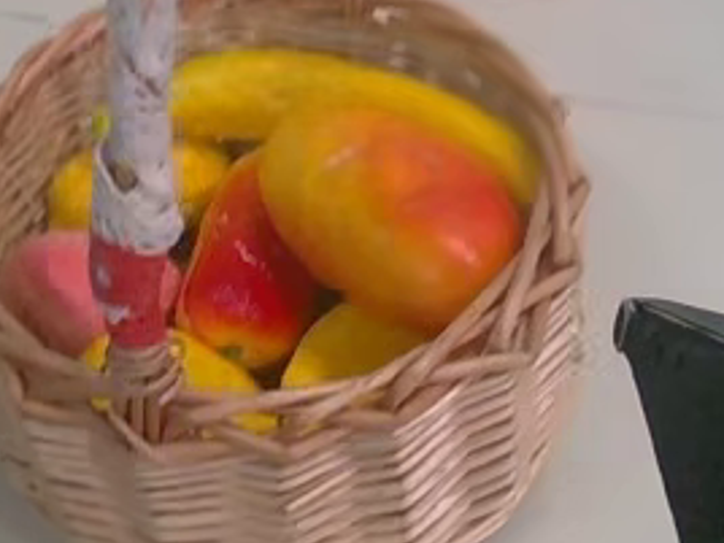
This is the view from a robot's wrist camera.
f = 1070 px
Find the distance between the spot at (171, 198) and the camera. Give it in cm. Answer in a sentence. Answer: The distance from the camera to the spot at (171, 198) is 20.4 centimeters.
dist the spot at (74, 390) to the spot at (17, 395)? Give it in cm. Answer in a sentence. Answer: The segment joining the spot at (74, 390) and the spot at (17, 395) has a length of 1.8 centimeters.
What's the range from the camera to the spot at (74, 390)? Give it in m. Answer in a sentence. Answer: In camera coordinates, the spot at (74, 390) has a depth of 0.233 meters.
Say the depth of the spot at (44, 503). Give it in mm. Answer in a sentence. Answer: From the viewpoint of this photo, the spot at (44, 503) is 269 millimeters away.
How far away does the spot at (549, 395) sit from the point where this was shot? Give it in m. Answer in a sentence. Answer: In camera coordinates, the spot at (549, 395) has a depth of 0.289 meters.
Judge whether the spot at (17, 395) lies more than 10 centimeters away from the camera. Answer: yes
